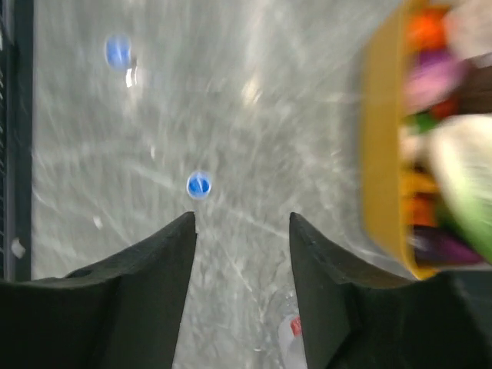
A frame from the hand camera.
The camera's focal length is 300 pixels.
Is the yellow tub near (388, 53) most distant from the left or right edge of the photo? -> left
Ignoring the half of the frame that the part of the yellow tub near (388, 53) is in, which half remains to look at, left or right? -> left
